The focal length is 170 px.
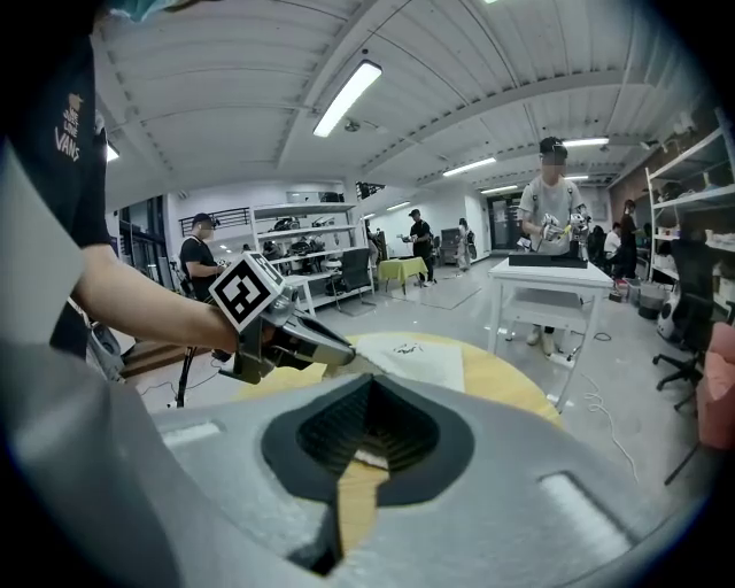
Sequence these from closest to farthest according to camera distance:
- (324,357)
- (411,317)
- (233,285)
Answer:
(233,285) < (324,357) < (411,317)

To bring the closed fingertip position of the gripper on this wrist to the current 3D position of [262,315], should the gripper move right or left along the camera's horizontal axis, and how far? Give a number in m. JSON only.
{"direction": "left", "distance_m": 0.109}

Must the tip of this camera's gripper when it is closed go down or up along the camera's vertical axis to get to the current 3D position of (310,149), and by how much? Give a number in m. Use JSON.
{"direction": "up", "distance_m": 2.615}

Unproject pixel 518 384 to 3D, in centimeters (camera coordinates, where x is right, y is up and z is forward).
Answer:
(27.7, -18.0, 24.4)

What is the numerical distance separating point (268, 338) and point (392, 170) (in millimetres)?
4971

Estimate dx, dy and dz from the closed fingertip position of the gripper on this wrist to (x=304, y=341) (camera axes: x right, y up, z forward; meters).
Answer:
(-0.072, -0.011, 0.090)

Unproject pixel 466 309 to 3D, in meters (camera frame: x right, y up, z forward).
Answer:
(1.383, -0.302, 2.311)

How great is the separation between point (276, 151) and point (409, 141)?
240.3cm

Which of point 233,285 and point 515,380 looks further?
point 515,380

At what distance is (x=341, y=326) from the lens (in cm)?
247.0

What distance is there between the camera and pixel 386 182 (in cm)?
421.4

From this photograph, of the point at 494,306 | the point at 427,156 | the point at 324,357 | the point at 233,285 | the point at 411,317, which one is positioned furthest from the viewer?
the point at 427,156

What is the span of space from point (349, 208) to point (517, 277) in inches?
131.77

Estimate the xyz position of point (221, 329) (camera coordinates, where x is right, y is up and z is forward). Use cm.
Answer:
(-18.4, -5.0, 17.3)

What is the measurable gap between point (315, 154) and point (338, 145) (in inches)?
20.18

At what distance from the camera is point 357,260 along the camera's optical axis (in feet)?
9.025

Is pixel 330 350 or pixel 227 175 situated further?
pixel 227 175

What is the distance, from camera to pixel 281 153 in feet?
7.426

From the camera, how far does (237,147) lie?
75.69 inches

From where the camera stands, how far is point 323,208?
118.39 inches

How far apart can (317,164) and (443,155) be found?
2862 millimetres

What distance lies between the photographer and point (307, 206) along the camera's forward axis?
2691 mm

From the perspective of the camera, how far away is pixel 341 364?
0.224 m

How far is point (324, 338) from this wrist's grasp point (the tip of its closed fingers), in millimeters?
126

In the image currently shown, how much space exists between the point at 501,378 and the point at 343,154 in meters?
4.078

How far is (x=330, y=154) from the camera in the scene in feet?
9.601

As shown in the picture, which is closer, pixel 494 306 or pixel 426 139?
pixel 494 306
